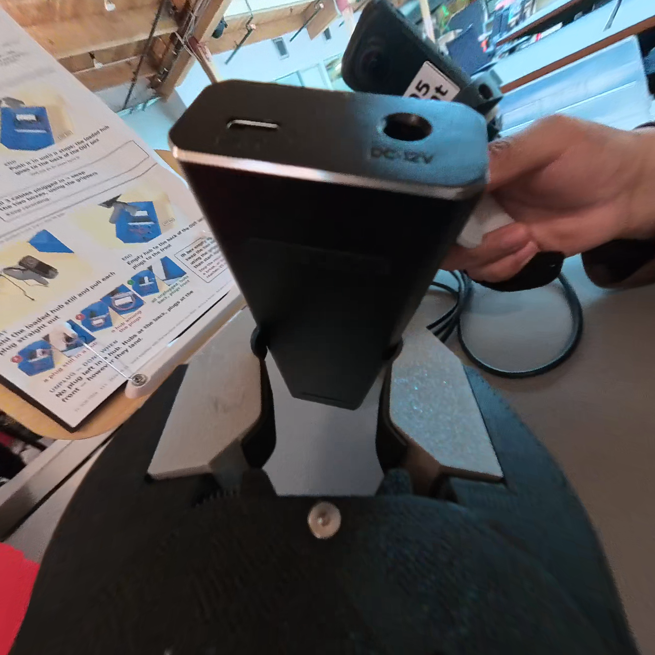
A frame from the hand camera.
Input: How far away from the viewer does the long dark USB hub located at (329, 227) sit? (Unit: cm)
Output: Around 4.8 cm.
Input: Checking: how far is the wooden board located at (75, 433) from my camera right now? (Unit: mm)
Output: Around 244 mm.
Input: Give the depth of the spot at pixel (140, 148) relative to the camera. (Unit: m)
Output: Around 0.357 m.
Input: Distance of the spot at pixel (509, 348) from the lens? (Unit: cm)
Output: Around 21.2 cm.
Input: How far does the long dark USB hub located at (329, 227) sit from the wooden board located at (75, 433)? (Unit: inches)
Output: Around 12.5 in.
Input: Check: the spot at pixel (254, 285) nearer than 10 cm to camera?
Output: Yep.
